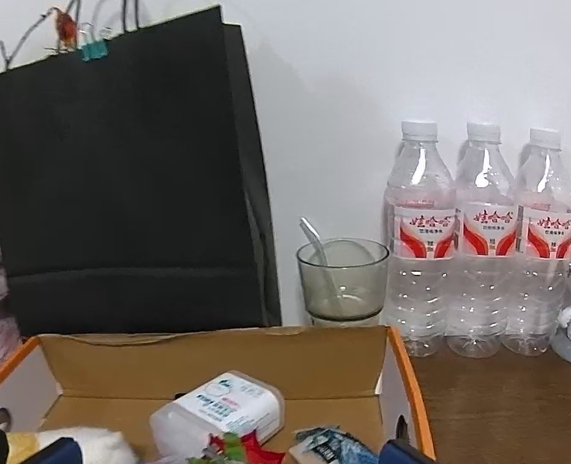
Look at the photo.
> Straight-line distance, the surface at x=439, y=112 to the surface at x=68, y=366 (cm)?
43.0
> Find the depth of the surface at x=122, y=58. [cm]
33.4
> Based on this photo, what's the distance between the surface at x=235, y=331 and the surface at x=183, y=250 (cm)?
7.8
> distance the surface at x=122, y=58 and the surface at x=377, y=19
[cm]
23.1
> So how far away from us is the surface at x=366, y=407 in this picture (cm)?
35.5
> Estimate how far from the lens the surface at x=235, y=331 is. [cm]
35.9
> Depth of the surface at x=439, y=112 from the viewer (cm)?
41.5
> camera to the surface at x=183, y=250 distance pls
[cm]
35.6
